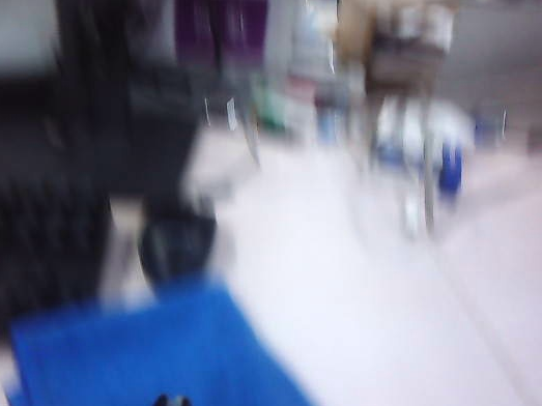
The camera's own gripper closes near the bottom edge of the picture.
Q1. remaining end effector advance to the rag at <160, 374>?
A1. 133 mm along the approach axis.

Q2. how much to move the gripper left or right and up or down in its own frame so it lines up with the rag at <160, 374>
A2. Move 27 mm left and 138 mm down.

